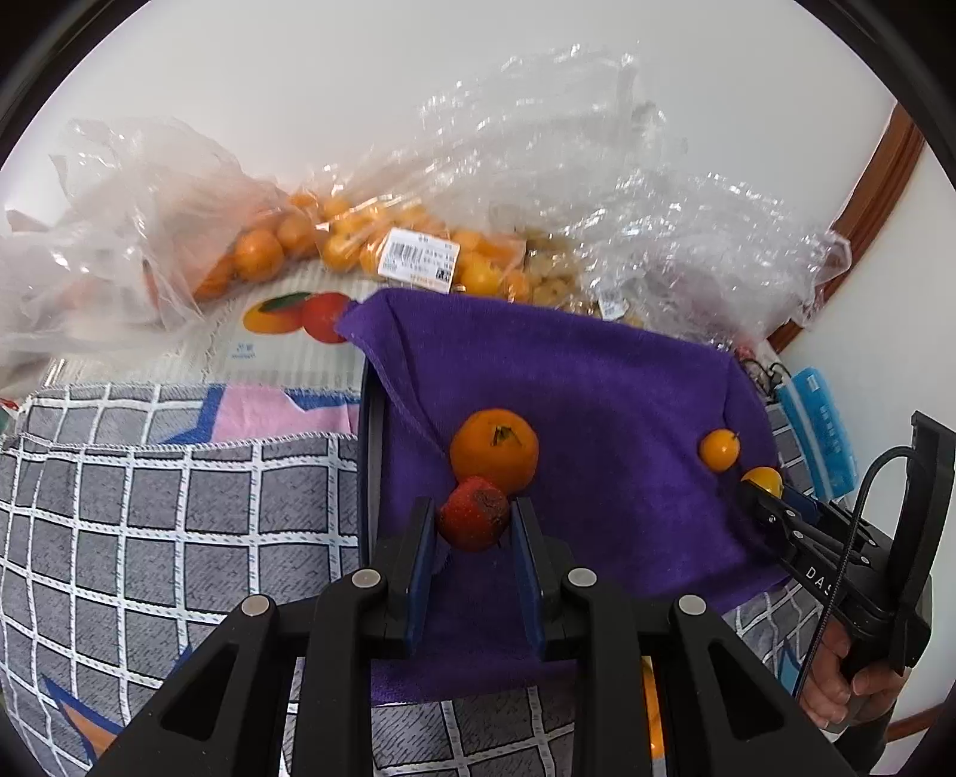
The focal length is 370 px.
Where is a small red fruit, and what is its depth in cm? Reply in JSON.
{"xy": [472, 519], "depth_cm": 11.2}
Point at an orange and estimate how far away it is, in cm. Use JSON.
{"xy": [496, 446], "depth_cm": 16.2}
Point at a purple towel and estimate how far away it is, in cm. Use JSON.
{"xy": [619, 403], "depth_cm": 25.0}
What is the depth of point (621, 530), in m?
0.196
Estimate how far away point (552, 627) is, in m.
0.067
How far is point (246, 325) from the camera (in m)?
0.203
